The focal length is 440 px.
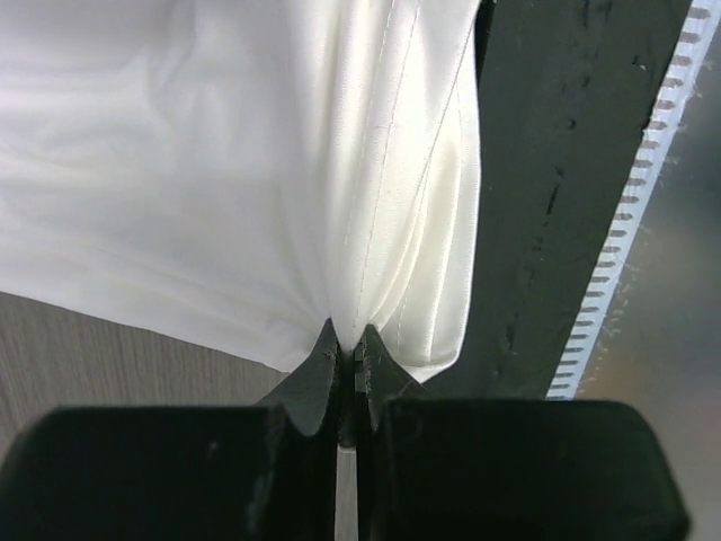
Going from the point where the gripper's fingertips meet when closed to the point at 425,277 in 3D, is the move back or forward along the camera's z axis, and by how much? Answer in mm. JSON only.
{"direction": "back", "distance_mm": 25}

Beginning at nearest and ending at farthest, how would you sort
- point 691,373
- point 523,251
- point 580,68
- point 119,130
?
point 119,130 → point 580,68 → point 523,251 → point 691,373

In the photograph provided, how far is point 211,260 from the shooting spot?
0.602 ft

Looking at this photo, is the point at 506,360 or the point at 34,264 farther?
the point at 506,360

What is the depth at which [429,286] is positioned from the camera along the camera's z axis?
0.125 meters

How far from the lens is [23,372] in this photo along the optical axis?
0.803 ft

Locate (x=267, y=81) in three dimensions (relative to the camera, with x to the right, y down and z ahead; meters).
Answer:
(-0.035, -0.071, 0.164)

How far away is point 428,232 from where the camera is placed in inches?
4.79

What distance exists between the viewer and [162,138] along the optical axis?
0.182 meters

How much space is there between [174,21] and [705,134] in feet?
0.943

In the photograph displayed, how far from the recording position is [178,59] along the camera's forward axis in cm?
17.3

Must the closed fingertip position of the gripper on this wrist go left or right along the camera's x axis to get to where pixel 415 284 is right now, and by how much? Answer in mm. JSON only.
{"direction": "right", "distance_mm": 18}

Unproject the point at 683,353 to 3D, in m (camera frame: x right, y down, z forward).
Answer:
(0.246, 0.061, 0.334)

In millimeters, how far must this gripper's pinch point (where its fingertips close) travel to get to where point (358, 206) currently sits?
48

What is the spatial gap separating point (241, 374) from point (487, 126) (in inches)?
7.95

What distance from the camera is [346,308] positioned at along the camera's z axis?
122 millimetres

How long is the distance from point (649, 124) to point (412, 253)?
0.208 metres

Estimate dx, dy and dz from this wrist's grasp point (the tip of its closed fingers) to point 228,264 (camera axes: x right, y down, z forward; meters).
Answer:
(-0.051, -0.022, 0.030)

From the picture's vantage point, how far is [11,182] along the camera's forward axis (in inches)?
7.40

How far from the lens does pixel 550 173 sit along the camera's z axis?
24.9cm

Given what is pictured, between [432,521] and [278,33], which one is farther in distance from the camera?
[278,33]

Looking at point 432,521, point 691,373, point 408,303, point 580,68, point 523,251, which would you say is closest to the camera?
point 432,521

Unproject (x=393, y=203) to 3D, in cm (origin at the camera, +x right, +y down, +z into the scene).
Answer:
(0.8, -1.8, 11.7)

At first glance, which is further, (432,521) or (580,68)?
(580,68)

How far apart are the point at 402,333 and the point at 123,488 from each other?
0.101 metres

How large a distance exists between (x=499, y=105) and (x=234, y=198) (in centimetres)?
14.5

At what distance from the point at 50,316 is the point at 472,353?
25.1 cm
